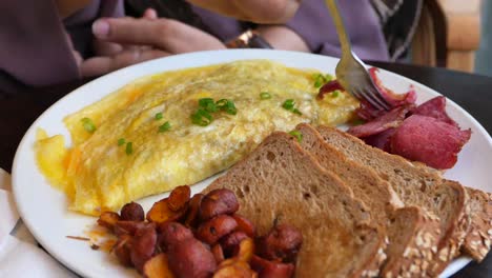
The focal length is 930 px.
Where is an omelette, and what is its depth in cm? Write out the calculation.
Position in the image: (180, 130)
Opposite edges: (41, 171), (344, 92)
Apparent size = sqrt((344 - 41)**2 + (171 - 92)**2) = 313 px
True size ~ 21.0 cm
Depth = focal length * true size / apparent size = 930 * 21.0 / 313 = 62.4 cm
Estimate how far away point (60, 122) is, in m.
0.638
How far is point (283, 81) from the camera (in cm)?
68.3
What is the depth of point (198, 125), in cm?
61.8
